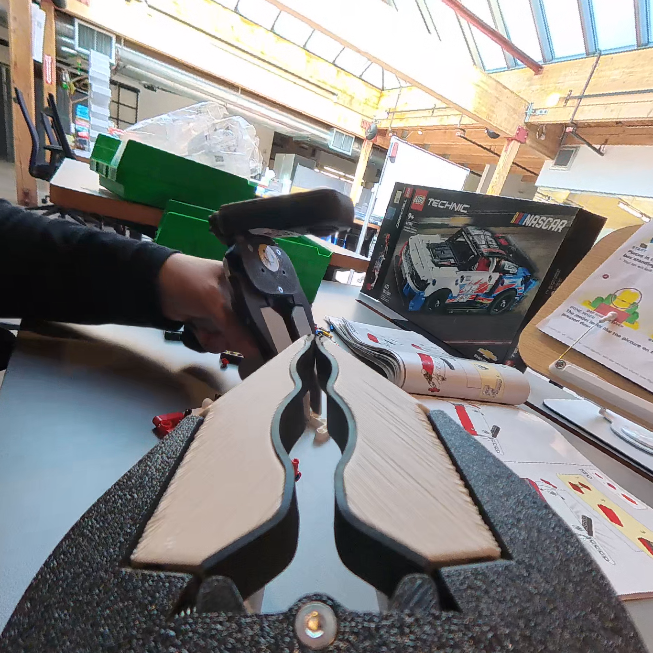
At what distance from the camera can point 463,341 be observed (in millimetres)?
706

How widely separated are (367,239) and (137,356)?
11.921 feet

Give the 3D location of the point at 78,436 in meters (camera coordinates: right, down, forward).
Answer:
(-0.161, 0.072, 0.238)

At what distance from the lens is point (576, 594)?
0.180 feet

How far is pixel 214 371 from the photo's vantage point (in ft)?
1.23

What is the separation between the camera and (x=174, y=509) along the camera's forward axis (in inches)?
2.63

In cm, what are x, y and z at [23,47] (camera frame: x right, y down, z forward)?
(-290.5, -261.1, 401.9)

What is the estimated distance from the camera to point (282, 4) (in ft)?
16.57

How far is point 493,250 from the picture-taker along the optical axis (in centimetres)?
68.2

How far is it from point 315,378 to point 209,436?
0.20 metres

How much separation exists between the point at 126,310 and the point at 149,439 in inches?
5.58

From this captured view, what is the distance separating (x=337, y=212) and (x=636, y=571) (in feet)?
1.10

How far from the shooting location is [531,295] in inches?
23.78

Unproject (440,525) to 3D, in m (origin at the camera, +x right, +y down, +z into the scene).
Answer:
(0.020, 0.036, 0.065)

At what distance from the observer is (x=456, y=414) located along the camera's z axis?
16.12 inches

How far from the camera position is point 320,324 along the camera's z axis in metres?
0.63
